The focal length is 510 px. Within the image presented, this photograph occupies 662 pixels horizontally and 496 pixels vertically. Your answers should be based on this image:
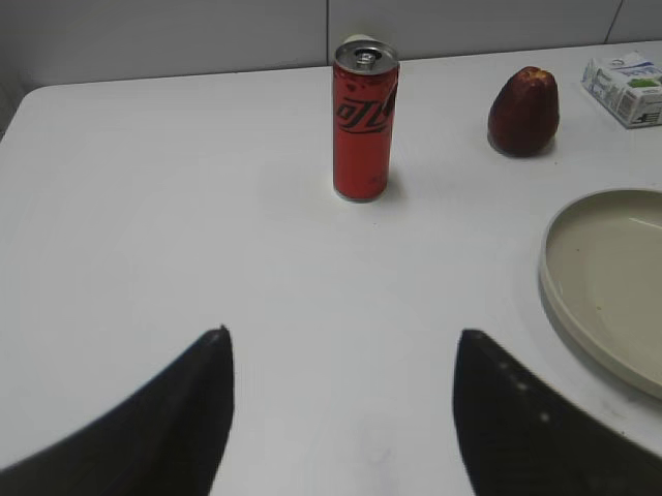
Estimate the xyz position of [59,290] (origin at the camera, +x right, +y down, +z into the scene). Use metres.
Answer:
(-0.206, 0.043, 0.384)

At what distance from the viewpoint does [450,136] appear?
53.1 cm

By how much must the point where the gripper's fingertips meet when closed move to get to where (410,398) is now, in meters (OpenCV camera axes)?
(0.047, 0.074, 0.210)

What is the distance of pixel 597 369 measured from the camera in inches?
13.56

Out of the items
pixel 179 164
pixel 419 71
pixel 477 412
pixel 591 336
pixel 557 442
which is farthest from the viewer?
pixel 419 71

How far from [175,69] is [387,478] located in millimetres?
526

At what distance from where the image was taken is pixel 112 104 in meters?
0.560

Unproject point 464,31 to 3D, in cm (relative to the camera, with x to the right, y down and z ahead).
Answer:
(16.7, -25.9, 65.3)

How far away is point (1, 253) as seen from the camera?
407mm

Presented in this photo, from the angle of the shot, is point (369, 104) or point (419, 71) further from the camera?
point (419, 71)

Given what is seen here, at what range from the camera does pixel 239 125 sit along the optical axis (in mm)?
535

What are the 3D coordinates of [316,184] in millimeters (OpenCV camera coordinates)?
(-17, -46, 472)

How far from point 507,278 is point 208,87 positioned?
395 mm

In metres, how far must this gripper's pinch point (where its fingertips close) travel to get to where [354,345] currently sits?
0.240

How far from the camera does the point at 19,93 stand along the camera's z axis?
0.613 meters

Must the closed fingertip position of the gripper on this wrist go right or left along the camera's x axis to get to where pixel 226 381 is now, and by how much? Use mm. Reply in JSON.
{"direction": "left", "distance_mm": 26}

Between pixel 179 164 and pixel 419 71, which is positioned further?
pixel 419 71

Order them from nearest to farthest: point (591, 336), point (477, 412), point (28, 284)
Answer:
point (477, 412) < point (591, 336) < point (28, 284)

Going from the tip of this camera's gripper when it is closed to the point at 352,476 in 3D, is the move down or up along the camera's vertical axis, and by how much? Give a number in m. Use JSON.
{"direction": "down", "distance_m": 0.108}

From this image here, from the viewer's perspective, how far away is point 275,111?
1.824 feet

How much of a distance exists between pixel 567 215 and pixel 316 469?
286mm

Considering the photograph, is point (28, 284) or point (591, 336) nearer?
point (591, 336)

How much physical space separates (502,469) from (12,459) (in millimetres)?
313

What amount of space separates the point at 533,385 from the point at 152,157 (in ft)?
1.535

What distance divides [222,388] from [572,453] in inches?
2.71

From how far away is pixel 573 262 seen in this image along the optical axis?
412 mm

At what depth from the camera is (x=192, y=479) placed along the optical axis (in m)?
0.093
